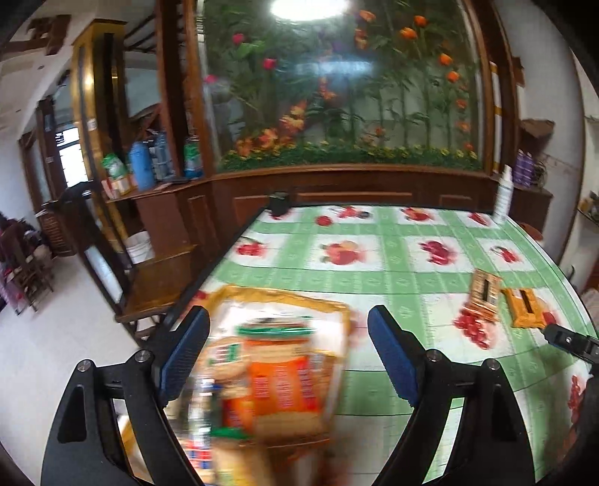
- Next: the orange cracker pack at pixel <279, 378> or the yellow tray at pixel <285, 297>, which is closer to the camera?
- the orange cracker pack
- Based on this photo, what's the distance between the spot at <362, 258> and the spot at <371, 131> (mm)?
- 1022 millimetres
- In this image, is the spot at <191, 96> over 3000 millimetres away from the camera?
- no
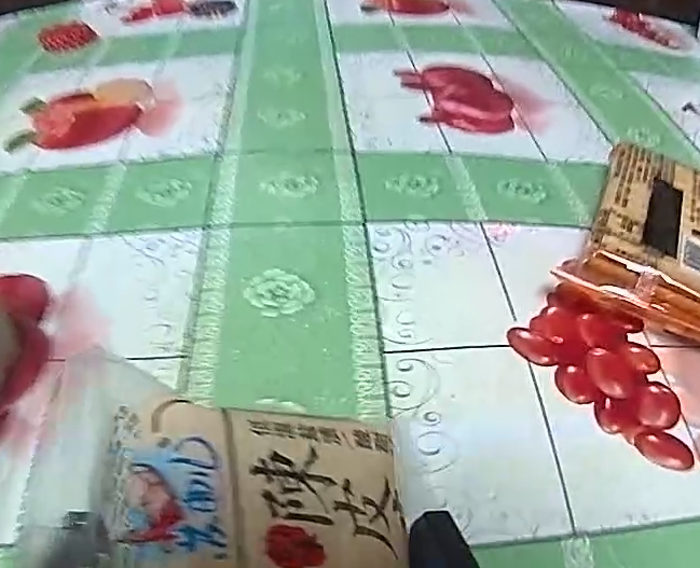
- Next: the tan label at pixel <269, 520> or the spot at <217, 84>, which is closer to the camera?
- the tan label at pixel <269, 520>
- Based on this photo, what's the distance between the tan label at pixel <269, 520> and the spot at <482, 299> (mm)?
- 138 millimetres
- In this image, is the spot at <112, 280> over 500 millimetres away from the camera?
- no
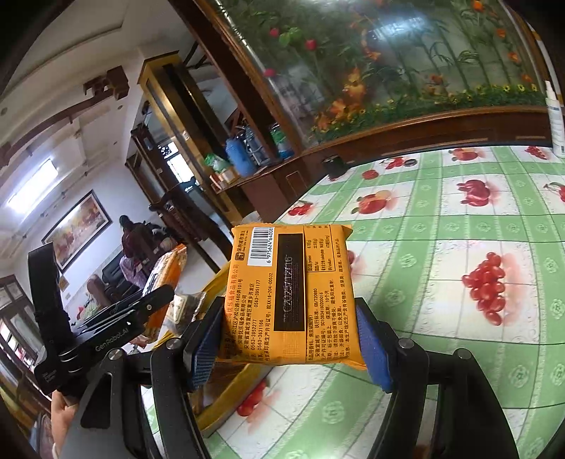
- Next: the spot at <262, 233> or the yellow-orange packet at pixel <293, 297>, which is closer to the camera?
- the yellow-orange packet at pixel <293, 297>
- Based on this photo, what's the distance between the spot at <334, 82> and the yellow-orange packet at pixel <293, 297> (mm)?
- 1342 millimetres
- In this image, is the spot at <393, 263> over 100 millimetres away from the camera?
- yes
